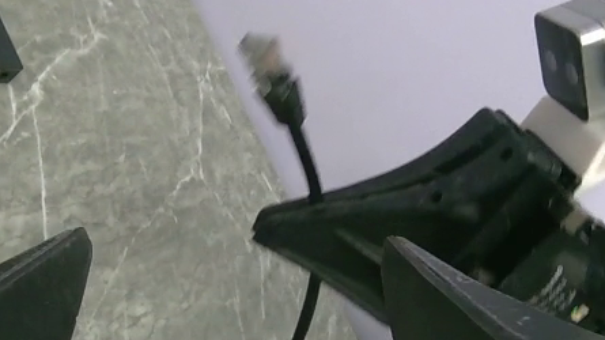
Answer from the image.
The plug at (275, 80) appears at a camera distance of 171 mm.
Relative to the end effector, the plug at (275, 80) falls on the right.
